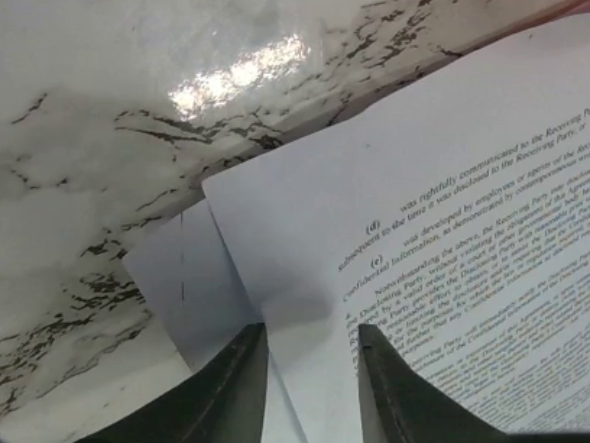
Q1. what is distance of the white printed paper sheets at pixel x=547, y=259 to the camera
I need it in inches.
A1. 8.1

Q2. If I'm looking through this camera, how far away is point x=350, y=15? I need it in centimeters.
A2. 12.9

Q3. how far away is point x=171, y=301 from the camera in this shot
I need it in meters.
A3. 0.141

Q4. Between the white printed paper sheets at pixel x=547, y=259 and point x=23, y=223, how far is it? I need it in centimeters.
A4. 17.4

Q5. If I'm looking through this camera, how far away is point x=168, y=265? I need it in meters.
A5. 0.136

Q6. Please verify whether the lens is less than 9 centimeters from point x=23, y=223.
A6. No

